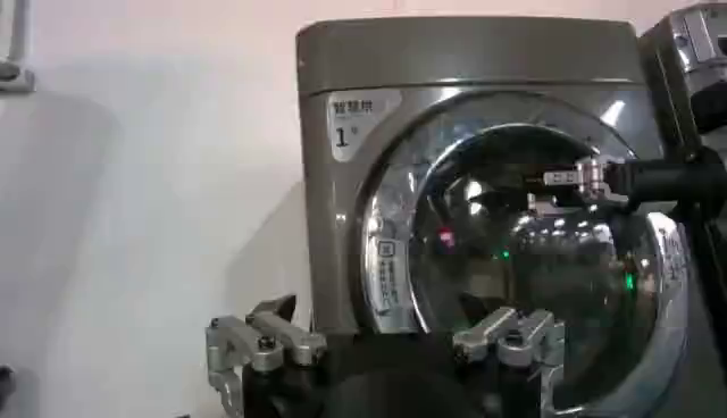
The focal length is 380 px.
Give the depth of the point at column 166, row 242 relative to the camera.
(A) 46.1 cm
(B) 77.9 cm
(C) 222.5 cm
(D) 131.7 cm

(D)

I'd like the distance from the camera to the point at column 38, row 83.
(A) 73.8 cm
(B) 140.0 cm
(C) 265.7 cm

(B)

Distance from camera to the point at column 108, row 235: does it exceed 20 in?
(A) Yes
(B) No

(A)

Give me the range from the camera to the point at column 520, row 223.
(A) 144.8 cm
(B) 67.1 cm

(B)

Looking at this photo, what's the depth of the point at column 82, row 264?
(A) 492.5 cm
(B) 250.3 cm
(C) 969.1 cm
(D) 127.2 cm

(D)

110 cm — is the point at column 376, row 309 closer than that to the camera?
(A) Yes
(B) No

(A)

